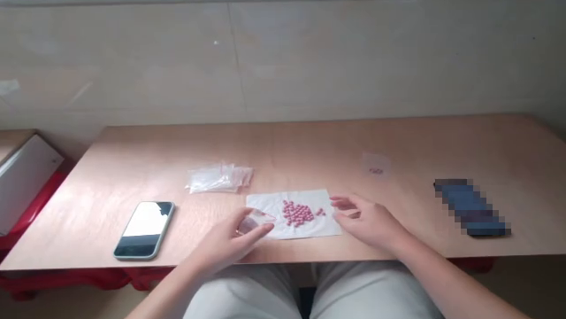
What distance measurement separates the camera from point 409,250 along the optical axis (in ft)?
1.241

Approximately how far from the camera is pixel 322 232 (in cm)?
52.3

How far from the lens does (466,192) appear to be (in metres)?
0.587

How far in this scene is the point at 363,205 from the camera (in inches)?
17.55

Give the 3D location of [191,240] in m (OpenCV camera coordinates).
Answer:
(-0.168, 0.197, 0.517)

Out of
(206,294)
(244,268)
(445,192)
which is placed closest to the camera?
(206,294)

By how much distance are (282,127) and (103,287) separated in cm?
100.7

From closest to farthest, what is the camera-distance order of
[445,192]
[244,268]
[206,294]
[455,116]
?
1. [206,294]
2. [244,268]
3. [445,192]
4. [455,116]

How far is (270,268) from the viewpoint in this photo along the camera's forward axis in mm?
544

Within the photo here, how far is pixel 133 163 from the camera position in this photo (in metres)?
0.701

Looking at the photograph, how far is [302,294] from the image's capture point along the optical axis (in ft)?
1.906

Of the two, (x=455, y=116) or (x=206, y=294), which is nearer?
(x=206, y=294)

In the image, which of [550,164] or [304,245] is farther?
[550,164]

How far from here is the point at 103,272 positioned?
93.1 centimetres

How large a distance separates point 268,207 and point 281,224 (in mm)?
55

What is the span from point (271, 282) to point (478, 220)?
0.420 m

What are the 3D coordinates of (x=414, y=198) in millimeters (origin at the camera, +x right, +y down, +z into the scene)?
(270, 106, 583)

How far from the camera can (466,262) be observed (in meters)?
1.006

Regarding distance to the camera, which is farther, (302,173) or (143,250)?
(302,173)

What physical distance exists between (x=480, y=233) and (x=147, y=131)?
0.848 metres

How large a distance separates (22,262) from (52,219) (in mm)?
115

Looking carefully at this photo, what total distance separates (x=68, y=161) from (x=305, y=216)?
0.830m

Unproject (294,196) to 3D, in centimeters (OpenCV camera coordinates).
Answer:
(2.4, 10.4, 59.5)
